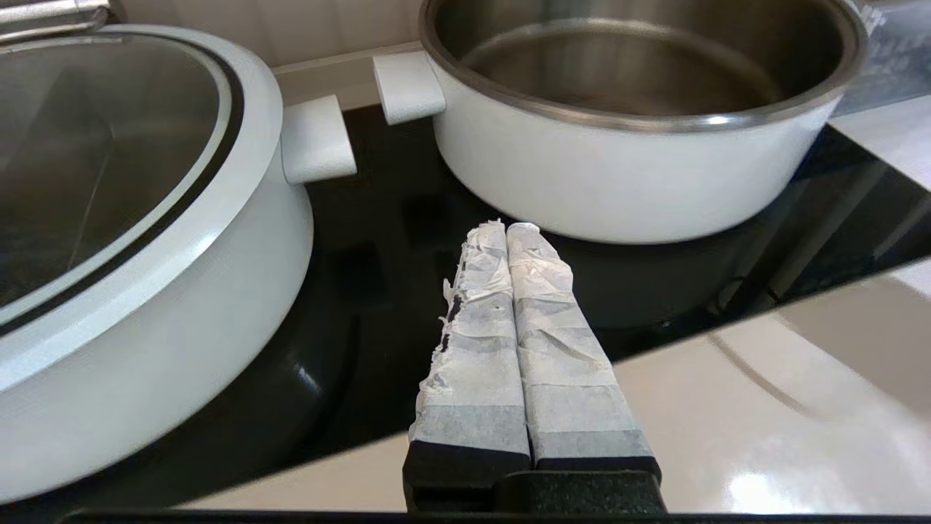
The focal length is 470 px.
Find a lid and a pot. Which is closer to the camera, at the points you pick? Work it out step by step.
Lid: pixel (118, 99), depth ≈ 35.0 cm
Pot: pixel (564, 146), depth ≈ 30.4 cm
Compare the depths: 30.4 < 35.0
Answer: pot
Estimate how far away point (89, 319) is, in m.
0.194
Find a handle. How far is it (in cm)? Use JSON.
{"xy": [405, 78], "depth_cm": 34.0}
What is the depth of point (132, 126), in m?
0.350
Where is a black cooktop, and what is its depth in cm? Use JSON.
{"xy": [318, 399], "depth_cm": 29.0}
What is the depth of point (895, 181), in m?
0.398
